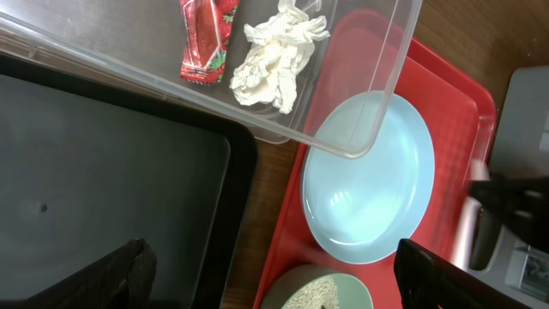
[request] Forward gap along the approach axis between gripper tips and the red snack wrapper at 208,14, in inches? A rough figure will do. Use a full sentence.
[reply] The forward distance from the fingertips along the tool axis to the red snack wrapper at 208,14 is 6 in.
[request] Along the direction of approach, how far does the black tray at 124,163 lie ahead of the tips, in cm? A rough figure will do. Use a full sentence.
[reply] The forward offset of the black tray at 124,163 from the gripper's fingertips along the gripper's axis is 11 cm.
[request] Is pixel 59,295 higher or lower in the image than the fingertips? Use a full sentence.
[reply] In the image, pixel 59,295 appears lower than the fingertips.
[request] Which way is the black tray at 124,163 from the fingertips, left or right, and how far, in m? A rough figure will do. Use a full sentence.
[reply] To line the gripper up with the black tray at 124,163, it needs to move 0.11 m to the left.
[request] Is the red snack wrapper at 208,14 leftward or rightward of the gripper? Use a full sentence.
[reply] Horizontally, the red snack wrapper at 208,14 is offset from the gripper to the left.
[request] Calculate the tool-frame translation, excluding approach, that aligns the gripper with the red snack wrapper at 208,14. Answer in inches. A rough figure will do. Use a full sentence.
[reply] In gripper coordinates, pointing the fingers straight at the red snack wrapper at 208,14 calls for a shift of 2 in to the left and 3 in up.
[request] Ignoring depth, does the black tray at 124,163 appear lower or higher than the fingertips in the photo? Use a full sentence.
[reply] The black tray at 124,163 is higher in the photo.
